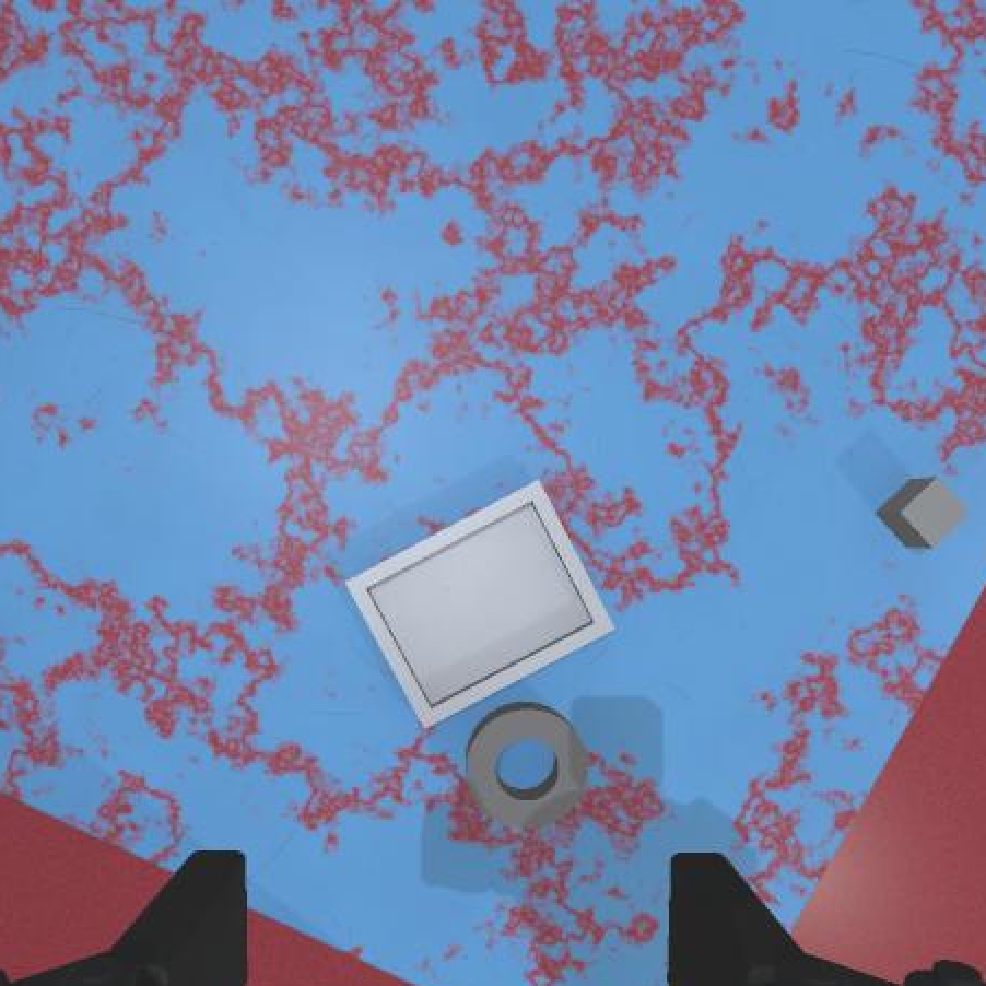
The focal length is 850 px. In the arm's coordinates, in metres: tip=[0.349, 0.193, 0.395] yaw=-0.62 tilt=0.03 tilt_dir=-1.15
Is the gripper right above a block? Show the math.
Block: pixel (923, 512)
Where the gripper would land: (446, 643)
Error right in the picture ≈ 0.231 m
Error up in the picture ≈ 0.067 m
Picture right, in the arm's axes = (cos(yaw), sin(yaw)) = (cos(-0.62), sin(-0.62)) = (0.814, -0.581)
Picture up, in the arm's axes = (-sin(yaw), cos(yaw)) = (0.581, 0.814)
Move = error right * picture right + error up * picture up = 0.231 * (0.814, -0.581) + 0.067 * (0.581, 0.814) = (0.227, -0.080) m
Target = tip + move = (0.349, 0.193) + (0.227, -0.080) = (0.576, 0.113) m
Length of the move = sqrt(0.227^2 + (-0.080)^2) = 0.241 m
Lined up (within 0.02 m)? 0.241 >= 0.02, so no
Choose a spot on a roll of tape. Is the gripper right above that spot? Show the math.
Roll of tape: pixel (541, 796)
Where the gripper would land: (446, 643)
Error right in the picture ≈ 0.048 m
Error up in the picture ≈ -0.076 m
Picture right, in the arm's axes = (cos(yaw), sin(yaw)) = (cos(-0.62), sin(-0.62)) = (0.814, -0.581)
Picture up, in the arm's axes = (-sin(yaw), cos(yaw)) = (0.581, 0.814)
Move = error right * picture right + error up * picture up = 0.048 * (0.814, -0.581) + (-0.076) * (0.581, 0.814) = (-0.005, -0.090) m
Target = tip + move = (0.349, 0.193) + (-0.005, -0.090) = (0.344, 0.103) m
Length of the move = sqrt((-0.005)^2 + (-0.090)^2) = 0.090 m
Lined up (within 0.02 m)? 0.090 >= 0.02, so no
